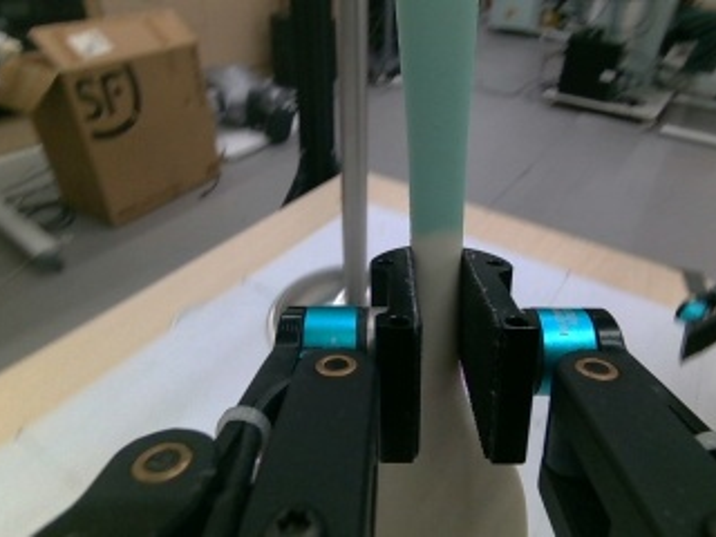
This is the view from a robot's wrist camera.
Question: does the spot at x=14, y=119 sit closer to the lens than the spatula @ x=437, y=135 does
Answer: no

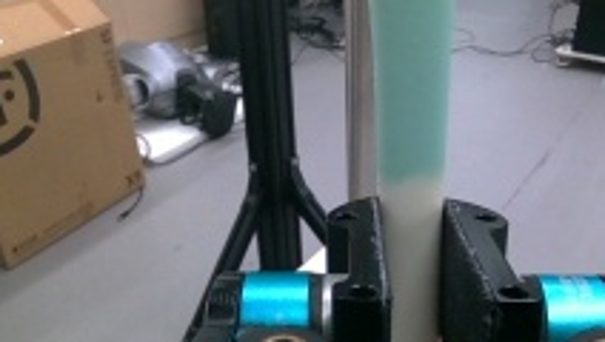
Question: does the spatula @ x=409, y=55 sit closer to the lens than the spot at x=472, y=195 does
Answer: yes

